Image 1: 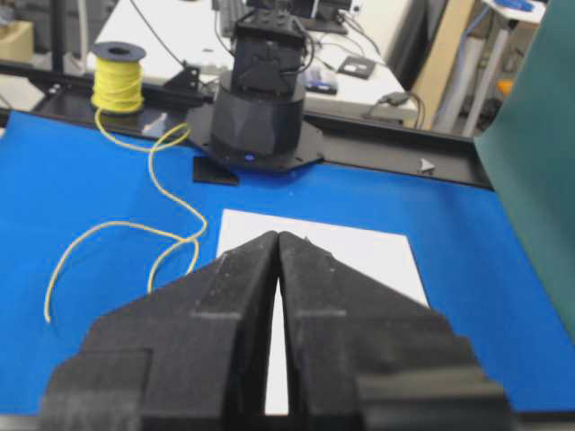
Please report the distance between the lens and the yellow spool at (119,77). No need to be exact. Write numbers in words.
eighty centimetres

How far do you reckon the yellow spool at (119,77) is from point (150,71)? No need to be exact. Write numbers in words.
twenty-three centimetres

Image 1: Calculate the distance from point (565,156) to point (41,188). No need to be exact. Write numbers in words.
fifty-six centimetres

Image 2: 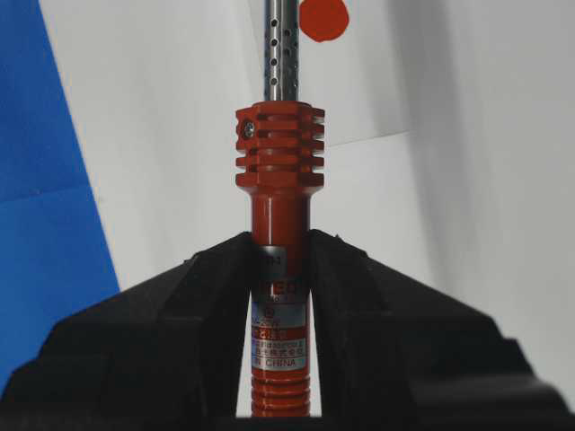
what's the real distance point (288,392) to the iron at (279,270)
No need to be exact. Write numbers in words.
three centimetres

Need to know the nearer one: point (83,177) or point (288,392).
point (288,392)

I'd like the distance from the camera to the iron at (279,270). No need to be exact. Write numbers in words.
fifteen centimetres

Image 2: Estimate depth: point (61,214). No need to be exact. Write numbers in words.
twenty-seven centimetres

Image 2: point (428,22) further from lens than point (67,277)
no

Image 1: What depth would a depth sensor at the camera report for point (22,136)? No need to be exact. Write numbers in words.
seventy-three centimetres

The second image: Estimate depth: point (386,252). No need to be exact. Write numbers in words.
twenty-six centimetres

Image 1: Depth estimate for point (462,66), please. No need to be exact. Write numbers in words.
two hundred fifty-eight centimetres

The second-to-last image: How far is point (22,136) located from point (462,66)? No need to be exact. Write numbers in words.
two hundred twenty-four centimetres

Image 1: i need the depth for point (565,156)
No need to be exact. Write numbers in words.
fifty-nine centimetres

